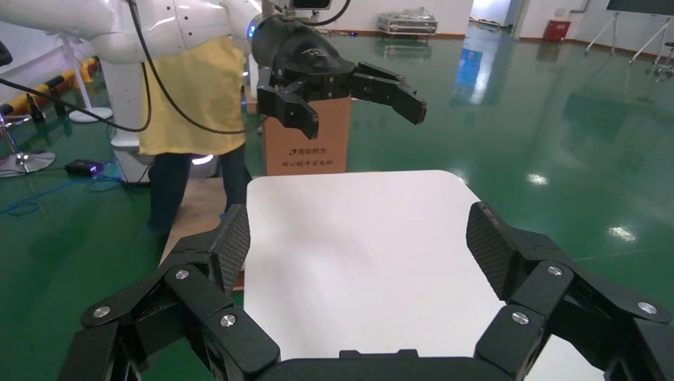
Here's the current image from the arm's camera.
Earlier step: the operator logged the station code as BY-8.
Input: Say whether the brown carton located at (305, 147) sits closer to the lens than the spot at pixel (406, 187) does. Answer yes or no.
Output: no
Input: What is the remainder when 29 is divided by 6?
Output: The remainder is 5.
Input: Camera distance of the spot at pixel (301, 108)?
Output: 277 millimeters
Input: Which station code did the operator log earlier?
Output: BY-8
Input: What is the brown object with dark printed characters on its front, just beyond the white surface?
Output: A cardboard box
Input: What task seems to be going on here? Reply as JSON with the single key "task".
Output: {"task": "unclear; the robot's jaws are open over an empty white surface"}
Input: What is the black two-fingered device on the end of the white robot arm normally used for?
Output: Gripping and holding objects
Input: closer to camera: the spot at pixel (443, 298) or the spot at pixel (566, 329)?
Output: the spot at pixel (566, 329)
